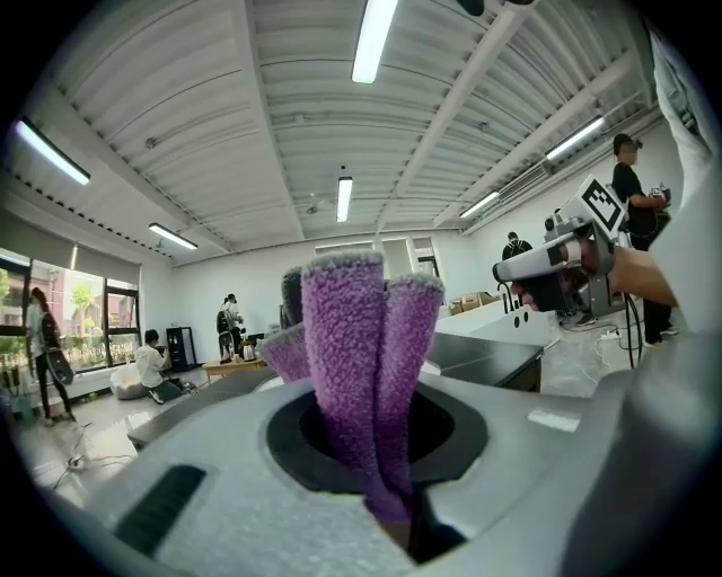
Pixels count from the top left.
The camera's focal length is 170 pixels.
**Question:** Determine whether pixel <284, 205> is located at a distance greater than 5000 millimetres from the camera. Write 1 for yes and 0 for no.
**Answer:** 0

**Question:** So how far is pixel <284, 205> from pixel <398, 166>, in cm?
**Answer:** About 206.8 centimetres

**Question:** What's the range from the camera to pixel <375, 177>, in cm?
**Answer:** About 259.1 centimetres

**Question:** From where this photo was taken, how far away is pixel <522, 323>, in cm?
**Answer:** About 134.9 centimetres

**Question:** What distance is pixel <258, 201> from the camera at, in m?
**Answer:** About 2.455 metres

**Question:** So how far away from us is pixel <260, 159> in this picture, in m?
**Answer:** About 1.680 metres

